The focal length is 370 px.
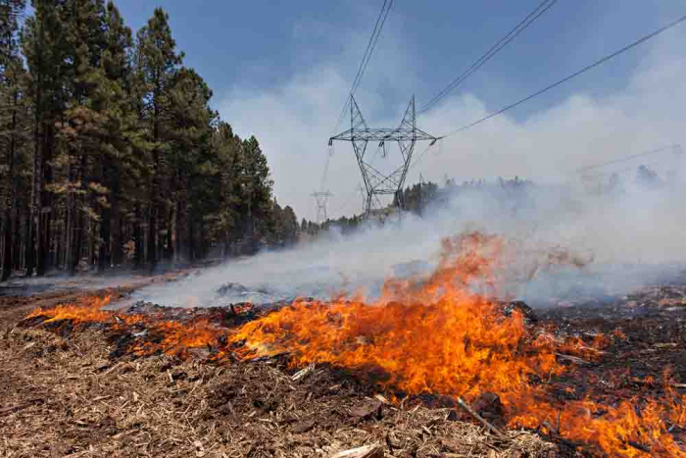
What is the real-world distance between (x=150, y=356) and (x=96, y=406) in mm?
1584

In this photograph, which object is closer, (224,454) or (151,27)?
(224,454)

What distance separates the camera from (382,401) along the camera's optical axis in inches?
187

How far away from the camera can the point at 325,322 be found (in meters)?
7.32

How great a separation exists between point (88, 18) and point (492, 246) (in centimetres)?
2900

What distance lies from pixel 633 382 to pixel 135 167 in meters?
30.3

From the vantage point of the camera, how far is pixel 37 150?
2219cm

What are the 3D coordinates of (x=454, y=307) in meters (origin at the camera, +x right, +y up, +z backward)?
(2.06, -1.45, -6.84)

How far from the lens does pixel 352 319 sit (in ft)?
22.5

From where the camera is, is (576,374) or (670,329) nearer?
(576,374)

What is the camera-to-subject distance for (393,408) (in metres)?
4.59

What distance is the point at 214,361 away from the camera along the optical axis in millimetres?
6227

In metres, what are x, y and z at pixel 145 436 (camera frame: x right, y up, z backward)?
(-2.34, -2.46, -4.37)

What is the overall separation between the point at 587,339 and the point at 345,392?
5.36 meters

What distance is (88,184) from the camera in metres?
23.5

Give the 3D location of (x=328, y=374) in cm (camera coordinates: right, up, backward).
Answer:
(-21, -214, -544)

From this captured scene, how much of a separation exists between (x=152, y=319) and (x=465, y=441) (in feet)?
26.7

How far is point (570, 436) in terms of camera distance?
3.86 m

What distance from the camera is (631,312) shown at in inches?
369

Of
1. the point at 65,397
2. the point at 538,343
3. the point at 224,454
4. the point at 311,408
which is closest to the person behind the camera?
the point at 224,454

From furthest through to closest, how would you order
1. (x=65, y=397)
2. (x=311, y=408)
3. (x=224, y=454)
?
1. (x=65, y=397)
2. (x=311, y=408)
3. (x=224, y=454)

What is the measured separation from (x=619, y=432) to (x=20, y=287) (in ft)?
79.9

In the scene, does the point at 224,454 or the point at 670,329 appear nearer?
the point at 224,454
